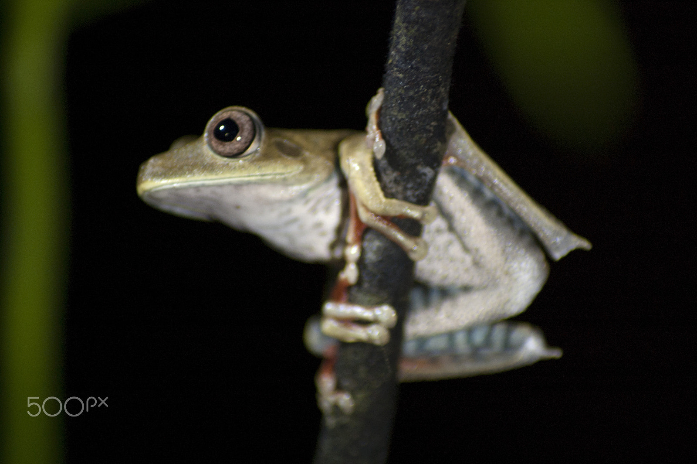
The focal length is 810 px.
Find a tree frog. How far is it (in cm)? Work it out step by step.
Position in the image: (321, 230)
Edge pixels: (171, 146), (558, 352)
Size in pixels = sqrt((558 - 171)^2 + (352 - 146)^2) = 438 px
Actual size: about 4.9 cm
Distance = focal length * actual size / size in pixels = 810 * 4.9 / 438 = 9.1 cm
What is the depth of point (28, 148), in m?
0.121
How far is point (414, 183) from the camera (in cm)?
7.6
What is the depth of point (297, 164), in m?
0.087
